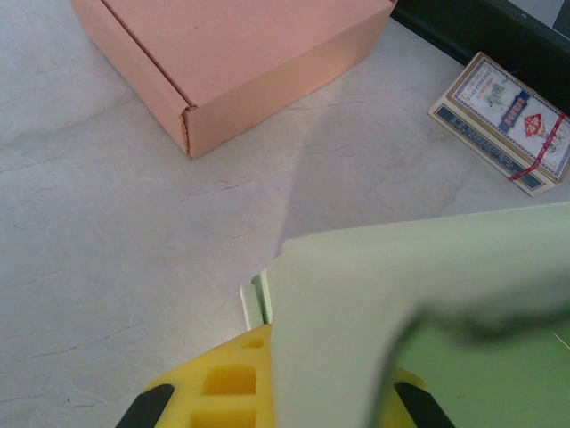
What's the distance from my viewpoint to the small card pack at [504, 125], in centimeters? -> 21.8 centimeters
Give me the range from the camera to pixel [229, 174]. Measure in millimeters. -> 189 millimeters
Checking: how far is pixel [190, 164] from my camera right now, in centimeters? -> 18.7 centimeters
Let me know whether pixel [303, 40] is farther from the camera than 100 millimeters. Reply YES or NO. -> YES
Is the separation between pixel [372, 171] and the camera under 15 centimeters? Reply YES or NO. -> NO
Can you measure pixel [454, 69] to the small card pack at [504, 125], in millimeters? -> 64 millimeters
